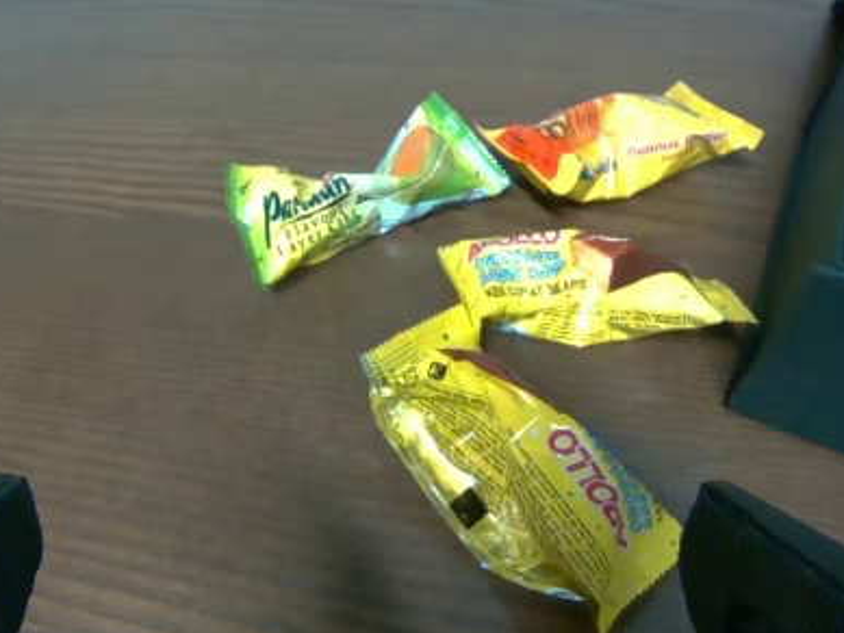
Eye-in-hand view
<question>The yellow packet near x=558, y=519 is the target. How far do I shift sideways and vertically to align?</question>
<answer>right: 5.9 cm and down: 8.0 cm</answer>
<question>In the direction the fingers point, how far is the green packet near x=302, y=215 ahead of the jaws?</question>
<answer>20.2 cm</answer>
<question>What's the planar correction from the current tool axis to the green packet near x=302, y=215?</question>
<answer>left: 2.1 cm and down: 3.7 cm</answer>
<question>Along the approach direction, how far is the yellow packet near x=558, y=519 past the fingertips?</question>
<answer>7.7 cm</answer>
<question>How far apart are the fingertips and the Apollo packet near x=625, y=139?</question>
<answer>26.4 cm</answer>
